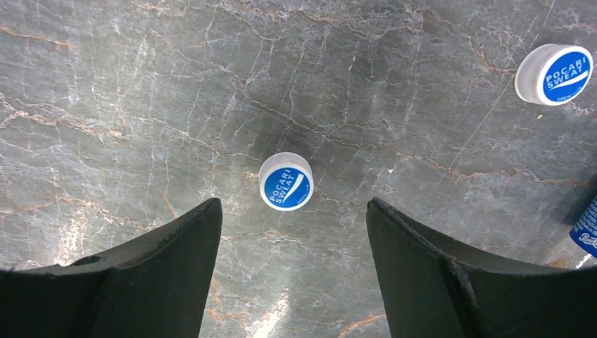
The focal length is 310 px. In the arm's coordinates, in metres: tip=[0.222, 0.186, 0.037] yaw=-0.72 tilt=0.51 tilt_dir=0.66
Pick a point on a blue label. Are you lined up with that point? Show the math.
Blue label: pixel (286, 182)
Spot straight below the gripper: (291, 190)
Gap right in the image ≈ -0.003 m
Gap up in the image ≈ 0.004 m
Image right, in the arm's axes = (cos(yaw), sin(yaw)) = (cos(-0.72), sin(-0.72)) = (0.752, -0.659)
Image up, in the arm's axes = (-sin(yaw), cos(yaw)) = (0.659, 0.752)
Move = gap right × image right + gap up × image up = -0.003 × (0.752, -0.659) + 0.004 × (0.659, 0.752) = (0.000, 0.005) m
New position = tip + move = (0.222, 0.186) + (0.000, 0.005) = (0.222, 0.191) m
Length of the move = √(0.000² + 0.005²) = 0.005 m
Lined up (within 0.02 m)? 0.005 < 0.02, so yes
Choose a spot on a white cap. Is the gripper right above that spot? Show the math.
White cap: pixel (554, 72)
Spot straight below the gripper: (291, 190)
Gap right in the image ≈ 0.131 m
Gap up in the image ≈ 0.060 m
Image right, in the arm's axes = (cos(yaw), sin(yaw)) = (cos(-0.72), sin(-0.72)) = (0.752, -0.659)
Image up, in the arm's axes = (-sin(yaw), cos(yaw)) = (0.659, 0.752)
Move = gap right × image right + gap up × image up = 0.131 × (0.752, -0.659) + 0.060 × (0.659, 0.752) = (0.138, -0.041) m
New position = tip + move = (0.222, 0.186) + (0.138, -0.041) = (0.360, 0.145) m
Length of the move = √(0.138² + (-0.041)²) = 0.144 m
Lined up (within 0.02 m)? 0.144 ≥ 0.02, so no
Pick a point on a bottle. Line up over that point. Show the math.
Bottle: pixel (573, 253)
Spot straight below the gripper: (291, 190)
Gap right in the image ≈ 0.209 m
Gap up in the image ≈ -0.070 m
Image right, in the arm's axes = (cos(yaw), sin(yaw)) = (cos(-0.72), sin(-0.72)) = (0.752, -0.659)
Image up, in the arm's axes = (-sin(yaw), cos(yaw)) = (0.659, 0.752)
Move = gap right × image right + gap up × image up = 0.209 × (0.752, -0.659) + (-0.070) × (0.659, 0.752) = (0.111, -0.190) m
New position = tip + move = (0.222, 0.186) + (0.111, -0.190) = (0.333, -0.004) m
Length of the move = √(0.111² + (-0.190)²) = 0.220 m
Lined up before moving (within 0.02 m)? 0.220 ≥ 0.02, so no
